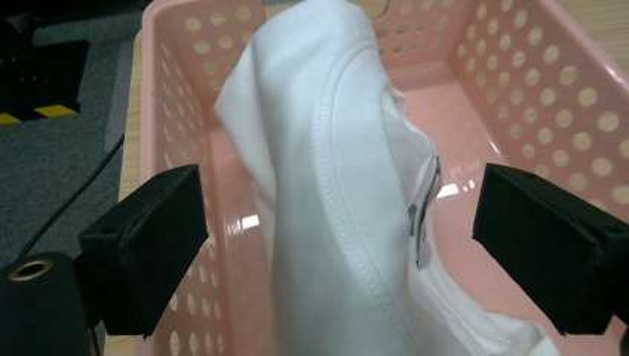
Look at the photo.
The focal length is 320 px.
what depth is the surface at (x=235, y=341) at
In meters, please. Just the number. 0.170
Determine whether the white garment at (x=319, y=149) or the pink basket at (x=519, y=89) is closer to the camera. white garment
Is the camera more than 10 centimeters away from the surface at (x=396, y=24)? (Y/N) Y
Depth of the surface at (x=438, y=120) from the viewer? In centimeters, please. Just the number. 23.1
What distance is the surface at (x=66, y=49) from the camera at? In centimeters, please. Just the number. 116.4
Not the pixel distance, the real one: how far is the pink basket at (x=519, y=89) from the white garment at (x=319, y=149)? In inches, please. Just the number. 6.0
